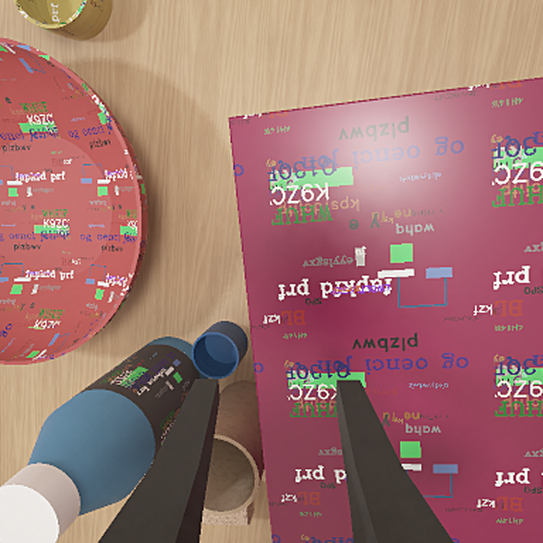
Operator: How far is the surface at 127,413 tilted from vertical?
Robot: 0°
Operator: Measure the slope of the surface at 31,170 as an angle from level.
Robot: 0°
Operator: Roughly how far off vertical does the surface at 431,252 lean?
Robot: 90°
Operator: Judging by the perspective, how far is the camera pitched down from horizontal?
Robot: 76°
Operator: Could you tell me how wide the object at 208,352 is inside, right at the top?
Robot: 28 mm
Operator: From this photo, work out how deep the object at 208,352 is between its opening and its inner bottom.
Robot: 22 mm
